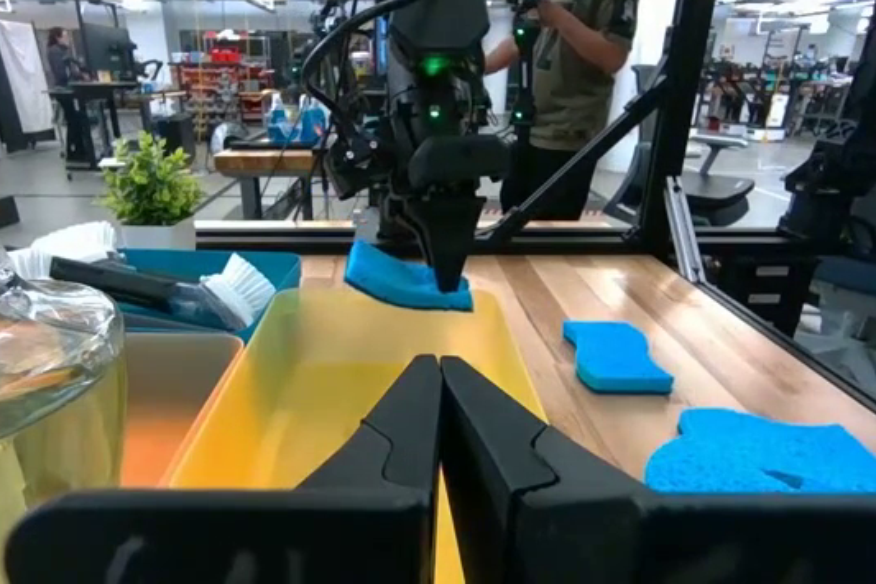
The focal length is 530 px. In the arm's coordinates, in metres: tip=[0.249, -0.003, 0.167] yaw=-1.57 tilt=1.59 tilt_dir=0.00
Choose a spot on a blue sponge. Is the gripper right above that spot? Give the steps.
Blue sponge: pixel (395, 280)
Spot straight below the gripper: below the picture
Gap right in the picture: about -0.013 m
Gap up in the picture: about 0.324 m
Picture right, in the arm's axes = (cos(yaw), sin(yaw)) = (cos(-1.57), sin(-1.57)) = (0.001, -1.000)
Picture up, in the arm's axes = (-sin(yaw), cos(yaw)) = (1.000, 0.001)
Move = gap right * picture right + gap up * picture up = -0.013 * (0.001, -1.000) + 0.324 * (1.000, 0.001) = (0.324, 0.013) m
New position = tip + move = (0.249, -0.003) + (0.324, 0.013) = (0.573, 0.010) m
Distance to move = sqrt(0.324^2 + 0.013^2) = 0.324 m
Lined up (within 0.02 m)? 0.324 >= 0.02, so no
